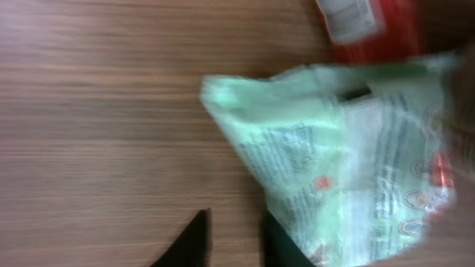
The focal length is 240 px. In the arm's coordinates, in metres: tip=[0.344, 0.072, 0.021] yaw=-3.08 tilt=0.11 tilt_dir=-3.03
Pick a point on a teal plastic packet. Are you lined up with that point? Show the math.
Teal plastic packet: pixel (338, 149)
Where the gripper would land: (228, 176)
Gap right in the picture ≈ 0.038 m
Gap up in the picture ≈ 0.030 m
Picture right, in the arm's axes = (cos(yaw), sin(yaw)) = (cos(-3.08), sin(-3.08)) = (-0.998, -0.062)
Picture up, in the arm's axes = (-sin(yaw), cos(yaw)) = (0.062, -0.998)
Move = gap right · picture right + gap up · picture up = 0.038 · (-0.998, -0.062) + 0.030 · (0.062, -0.998) = (-0.036, -0.032) m
Goal = tip + move = (0.344, 0.072) + (-0.036, -0.032) = (0.308, 0.040) m
Distance to move = √((-0.036)² + (-0.032)²) = 0.048 m
Lined up (within 0.02 m)? 0.048 ≥ 0.02, so no
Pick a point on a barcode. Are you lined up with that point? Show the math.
Barcode: pixel (349, 14)
Where the gripper would land: (228, 176)
Gap right in the picture ≈ 0.044 m
Gap up in the picture ≈ 0.074 m
Picture right, in the arm's axes = (cos(yaw), sin(yaw)) = (cos(-3.08), sin(-3.08)) = (-0.998, -0.062)
Picture up, in the arm's axes = (-sin(yaw), cos(yaw)) = (0.062, -0.998)
Move = gap right · picture right + gap up · picture up = 0.044 · (-0.998, -0.062) + 0.074 · (0.062, -0.998) = (-0.039, -0.077) m
Goal = tip + move = (0.344, 0.072) + (-0.039, -0.077) = (0.305, -0.005) m
Distance to move = √((-0.039)² + (-0.077)²) = 0.086 m
Lined up (within 0.02 m)? 0.086 ≥ 0.02, so no
